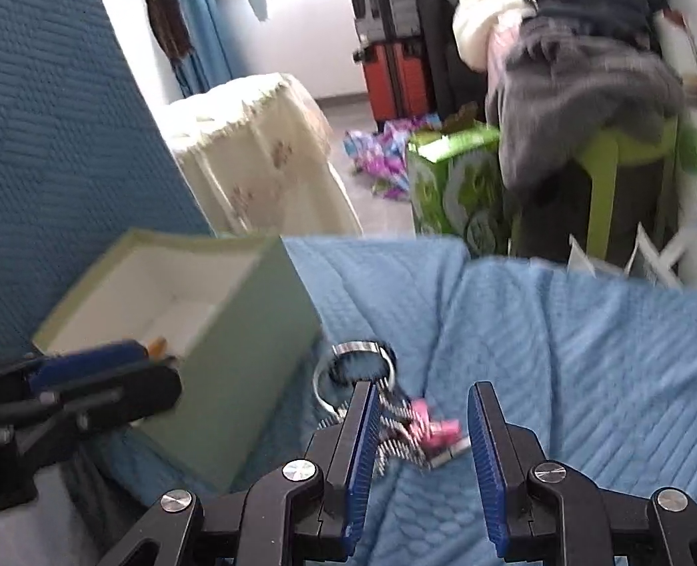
**Depth of the blue cover seen at column 653, row 411 from the viewer?**
22.5 cm

**Depth of the cloth-covered stand seen at column 254, row 151 from the viewer?**
68.9 cm

**Depth of the spot at column 316, row 96 from the viewer?**
227.4 cm

**Depth of the green carton seen at column 455, row 183 from the viewer?**
75.6 cm

**Depth of the spot at column 679, row 267 from the viewer?**
48.1 cm

**Depth of the spot at column 570, row 501 from the viewer?**
6.2 cm

